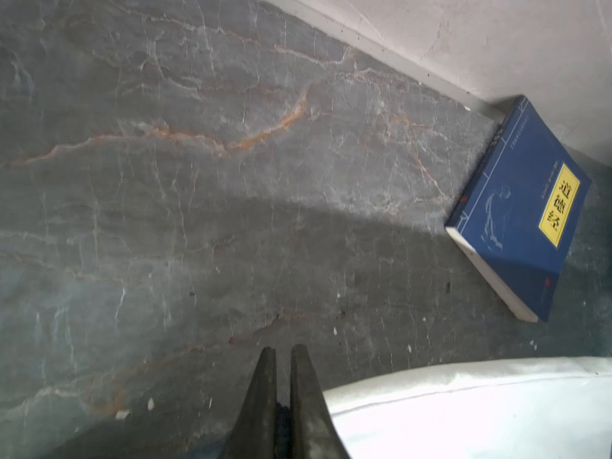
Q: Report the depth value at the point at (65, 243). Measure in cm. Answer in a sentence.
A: It's roughly 13.0 cm from the lens.
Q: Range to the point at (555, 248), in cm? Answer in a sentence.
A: I'd estimate 28.7 cm.
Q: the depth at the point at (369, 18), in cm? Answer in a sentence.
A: The depth is 22.7 cm.
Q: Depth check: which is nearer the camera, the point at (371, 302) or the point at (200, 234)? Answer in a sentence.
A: That would be the point at (200, 234).
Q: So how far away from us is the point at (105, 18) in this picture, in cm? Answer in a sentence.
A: It's 14.2 cm away.
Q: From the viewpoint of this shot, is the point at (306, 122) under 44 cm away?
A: yes
